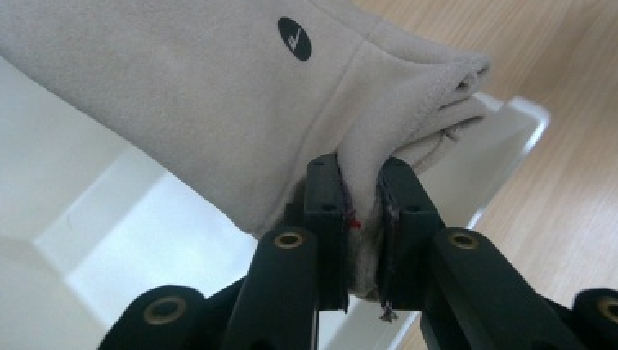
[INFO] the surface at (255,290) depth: 2.3 inches
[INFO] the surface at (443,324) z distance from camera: 2.8 inches
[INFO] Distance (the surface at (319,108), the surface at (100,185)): 10.1 inches
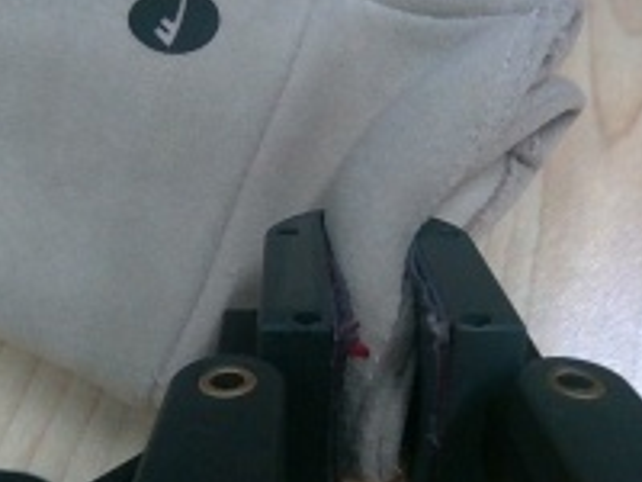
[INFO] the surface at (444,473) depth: 3.2 inches
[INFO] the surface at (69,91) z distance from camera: 5.0 inches
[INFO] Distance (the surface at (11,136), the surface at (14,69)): 0.5 inches
